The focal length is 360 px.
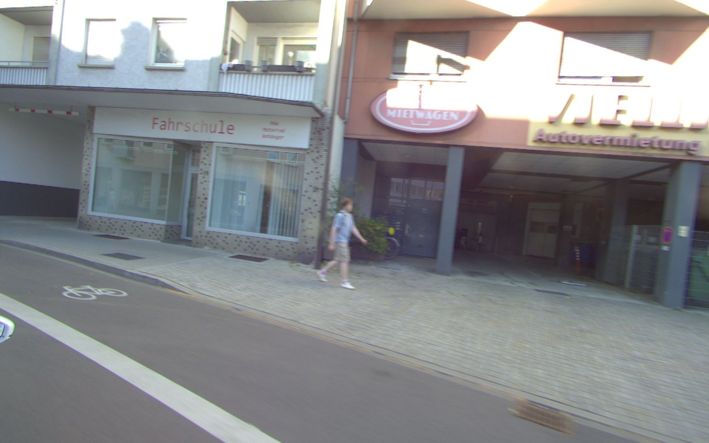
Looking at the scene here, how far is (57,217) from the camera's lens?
14242 mm

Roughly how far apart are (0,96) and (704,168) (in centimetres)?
2111

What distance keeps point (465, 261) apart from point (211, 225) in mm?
9438

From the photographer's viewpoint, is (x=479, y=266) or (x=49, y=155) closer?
(x=479, y=266)

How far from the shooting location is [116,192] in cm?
1219

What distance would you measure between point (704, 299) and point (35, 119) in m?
22.3

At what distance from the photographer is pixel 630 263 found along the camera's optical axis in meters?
11.0

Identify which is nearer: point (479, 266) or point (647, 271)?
point (647, 271)

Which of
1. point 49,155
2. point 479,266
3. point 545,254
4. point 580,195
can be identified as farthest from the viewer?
point 545,254

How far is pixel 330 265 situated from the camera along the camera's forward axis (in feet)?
26.0

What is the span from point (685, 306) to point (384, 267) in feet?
25.3

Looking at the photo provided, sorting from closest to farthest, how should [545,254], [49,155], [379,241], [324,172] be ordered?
[324,172]
[379,241]
[49,155]
[545,254]

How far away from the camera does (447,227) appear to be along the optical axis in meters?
10.2

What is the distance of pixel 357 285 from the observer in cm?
778

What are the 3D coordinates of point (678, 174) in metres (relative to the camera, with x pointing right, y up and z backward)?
(8.12, 1.39, -9.17)

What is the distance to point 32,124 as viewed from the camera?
1379 cm

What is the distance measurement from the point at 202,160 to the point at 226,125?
3.84ft

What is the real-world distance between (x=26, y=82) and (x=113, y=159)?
144 inches

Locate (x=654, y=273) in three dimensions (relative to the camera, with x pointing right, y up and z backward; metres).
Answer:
(7.91, -1.08, -9.66)

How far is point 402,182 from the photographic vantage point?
14387mm

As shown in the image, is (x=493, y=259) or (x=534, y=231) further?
(x=534, y=231)

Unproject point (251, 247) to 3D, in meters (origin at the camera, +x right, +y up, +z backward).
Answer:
(-2.92, -0.42, -10.15)

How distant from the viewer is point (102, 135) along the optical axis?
1123cm
